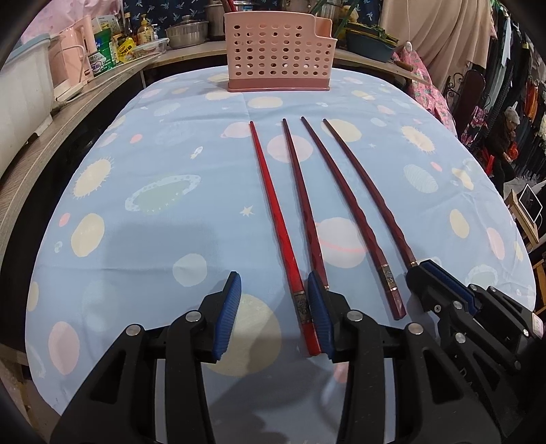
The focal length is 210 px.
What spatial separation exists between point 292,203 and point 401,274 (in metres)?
0.101

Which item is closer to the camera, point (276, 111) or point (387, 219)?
point (387, 219)

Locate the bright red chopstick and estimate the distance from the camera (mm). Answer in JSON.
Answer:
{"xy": [278, 219], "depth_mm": 152}

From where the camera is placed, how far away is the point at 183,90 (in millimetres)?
315

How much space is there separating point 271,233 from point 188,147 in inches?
5.48

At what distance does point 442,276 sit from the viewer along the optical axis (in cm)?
10.2

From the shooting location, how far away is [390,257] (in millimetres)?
138

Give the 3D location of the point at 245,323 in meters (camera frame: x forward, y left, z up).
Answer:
(0.112, 0.016, -0.060)

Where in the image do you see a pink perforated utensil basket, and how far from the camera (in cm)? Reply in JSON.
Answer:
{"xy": [278, 51], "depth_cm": 25.2}

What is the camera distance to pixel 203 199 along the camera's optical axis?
0.164 meters

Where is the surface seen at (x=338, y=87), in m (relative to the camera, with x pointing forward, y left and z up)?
(0.338, -0.128, 0.262)

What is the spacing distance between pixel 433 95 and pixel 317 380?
120.3 centimetres

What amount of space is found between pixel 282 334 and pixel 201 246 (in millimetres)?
80

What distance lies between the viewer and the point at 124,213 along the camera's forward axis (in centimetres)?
15.3

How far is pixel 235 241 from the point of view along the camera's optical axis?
0.469 feet

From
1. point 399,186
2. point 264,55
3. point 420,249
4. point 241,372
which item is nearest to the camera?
point 241,372

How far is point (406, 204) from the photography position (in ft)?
0.555

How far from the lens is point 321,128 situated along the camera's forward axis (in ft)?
0.762

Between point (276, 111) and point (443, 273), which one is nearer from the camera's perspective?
point (443, 273)
